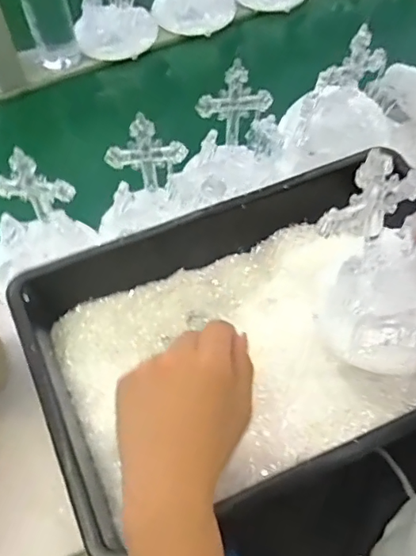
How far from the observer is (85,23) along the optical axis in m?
0.823

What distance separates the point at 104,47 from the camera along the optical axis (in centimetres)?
82.9

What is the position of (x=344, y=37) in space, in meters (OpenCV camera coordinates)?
(0.247, -0.422, 0.993)

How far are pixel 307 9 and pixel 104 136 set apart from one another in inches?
16.07

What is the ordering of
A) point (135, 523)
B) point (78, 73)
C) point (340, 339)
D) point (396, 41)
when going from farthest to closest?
point (396, 41) > point (78, 73) > point (340, 339) > point (135, 523)

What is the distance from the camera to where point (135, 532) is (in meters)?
0.299

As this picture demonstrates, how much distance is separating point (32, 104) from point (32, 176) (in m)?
0.340

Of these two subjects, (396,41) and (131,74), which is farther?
(396,41)

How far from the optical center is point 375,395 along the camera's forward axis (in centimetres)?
42.4

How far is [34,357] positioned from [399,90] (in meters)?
0.528

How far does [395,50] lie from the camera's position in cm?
104.7

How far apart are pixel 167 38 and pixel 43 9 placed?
18.6cm

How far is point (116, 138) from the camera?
85.3 cm

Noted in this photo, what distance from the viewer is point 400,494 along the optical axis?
486mm

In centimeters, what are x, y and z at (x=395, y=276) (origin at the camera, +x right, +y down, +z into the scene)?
(15.0, 0.3, 40.6)

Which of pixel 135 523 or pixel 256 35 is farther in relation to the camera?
pixel 256 35

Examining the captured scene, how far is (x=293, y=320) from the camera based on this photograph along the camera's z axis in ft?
1.577

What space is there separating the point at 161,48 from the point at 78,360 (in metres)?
0.571

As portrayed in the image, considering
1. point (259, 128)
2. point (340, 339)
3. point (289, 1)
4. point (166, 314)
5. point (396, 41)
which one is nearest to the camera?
point (340, 339)

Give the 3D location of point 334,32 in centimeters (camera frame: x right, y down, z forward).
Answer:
(22.5, -42.3, 97.5)

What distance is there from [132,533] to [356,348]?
8.48 inches

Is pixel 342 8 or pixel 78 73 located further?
pixel 342 8

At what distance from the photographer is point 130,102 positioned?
86.1 cm
